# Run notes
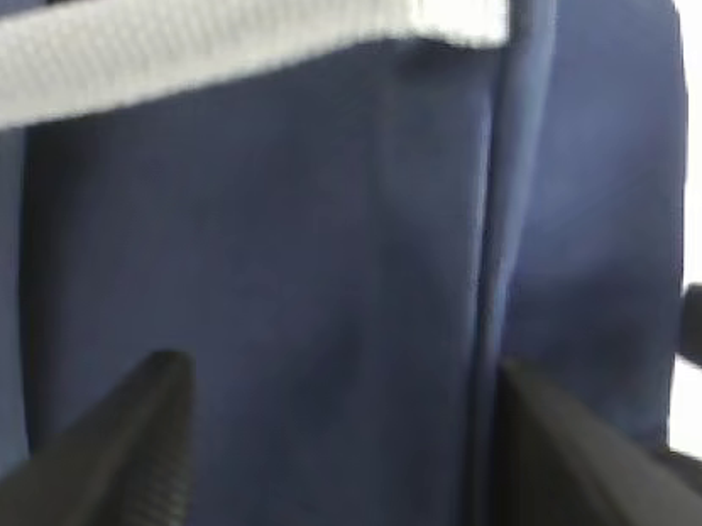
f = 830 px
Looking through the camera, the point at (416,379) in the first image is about 11.0 centimetres away.
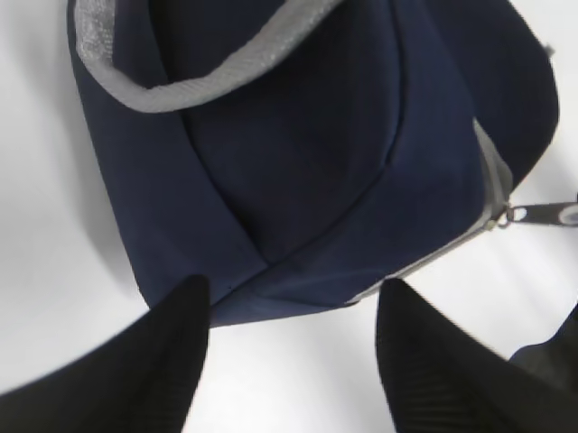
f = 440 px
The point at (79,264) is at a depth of 29.5 centimetres.
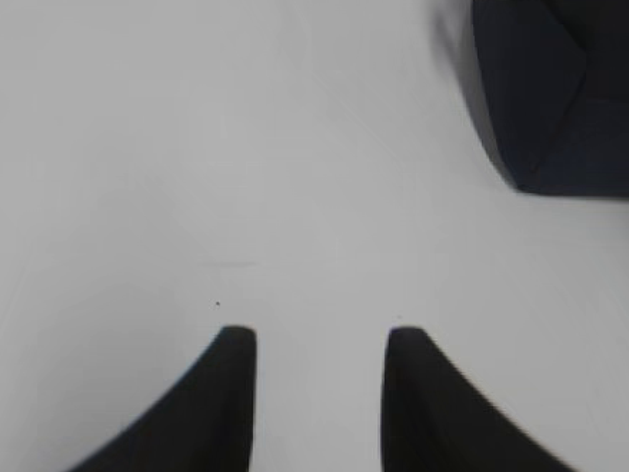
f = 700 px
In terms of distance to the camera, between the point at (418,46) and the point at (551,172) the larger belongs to the point at (418,46).
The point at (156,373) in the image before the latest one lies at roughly 7.6 centimetres from the camera.
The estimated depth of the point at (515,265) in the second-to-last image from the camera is 42.9 centimetres.
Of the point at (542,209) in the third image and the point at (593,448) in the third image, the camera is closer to the point at (593,448) in the third image.
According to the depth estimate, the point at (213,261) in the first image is 12.1 centimetres from the camera.
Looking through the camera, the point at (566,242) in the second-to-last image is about 46.0 centimetres away.
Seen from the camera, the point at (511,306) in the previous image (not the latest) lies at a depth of 41.8 centimetres.
